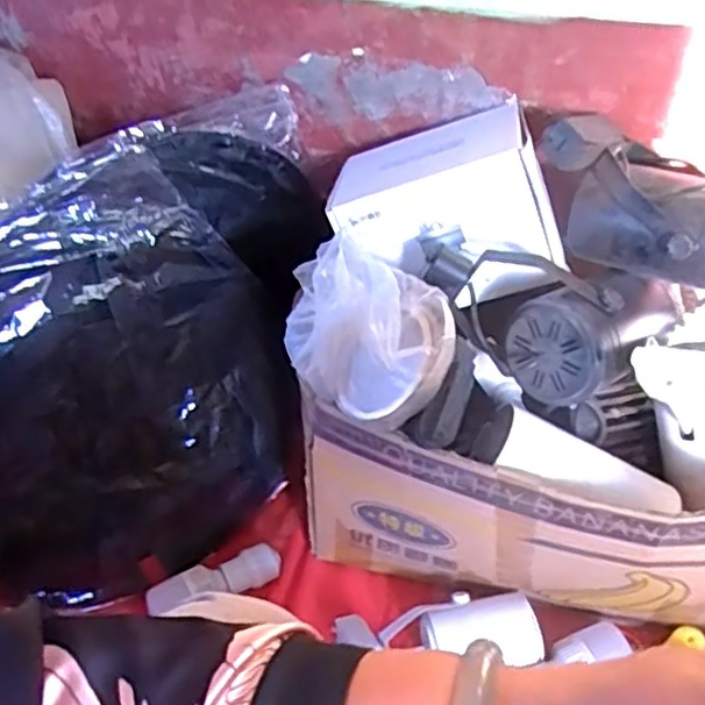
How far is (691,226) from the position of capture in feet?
2.160

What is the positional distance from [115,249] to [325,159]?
0.262 metres

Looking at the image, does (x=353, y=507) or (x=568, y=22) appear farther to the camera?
(x=353, y=507)

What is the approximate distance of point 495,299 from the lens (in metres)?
0.740

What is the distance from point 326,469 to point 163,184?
12.81 inches

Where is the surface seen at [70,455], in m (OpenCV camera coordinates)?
(-0.284, 0.104, 0.774)

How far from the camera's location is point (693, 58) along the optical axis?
0.676 m

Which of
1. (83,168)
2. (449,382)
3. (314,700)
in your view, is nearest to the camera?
(314,700)

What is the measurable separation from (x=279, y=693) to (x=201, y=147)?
1.959 feet

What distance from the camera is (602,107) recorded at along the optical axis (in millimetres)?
724

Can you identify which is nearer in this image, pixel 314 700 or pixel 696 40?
pixel 314 700

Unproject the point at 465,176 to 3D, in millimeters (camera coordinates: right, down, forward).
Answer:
(103, -160, 683)

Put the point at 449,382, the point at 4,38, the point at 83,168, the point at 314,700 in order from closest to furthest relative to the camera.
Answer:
the point at 314,700 < the point at 449,382 < the point at 83,168 < the point at 4,38

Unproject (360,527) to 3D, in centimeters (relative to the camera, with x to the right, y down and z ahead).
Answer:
(0.8, 18.5, 80.9)

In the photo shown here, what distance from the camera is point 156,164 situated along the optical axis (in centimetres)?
74.0

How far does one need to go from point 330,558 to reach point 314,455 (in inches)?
7.18

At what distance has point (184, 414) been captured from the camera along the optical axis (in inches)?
32.19

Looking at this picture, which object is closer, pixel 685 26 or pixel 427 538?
pixel 685 26

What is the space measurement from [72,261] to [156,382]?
0.151 metres

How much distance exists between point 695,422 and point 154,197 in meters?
0.550

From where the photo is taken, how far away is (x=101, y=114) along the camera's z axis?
36.89 inches

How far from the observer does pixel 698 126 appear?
0.719 meters

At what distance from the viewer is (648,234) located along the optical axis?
68.0 cm
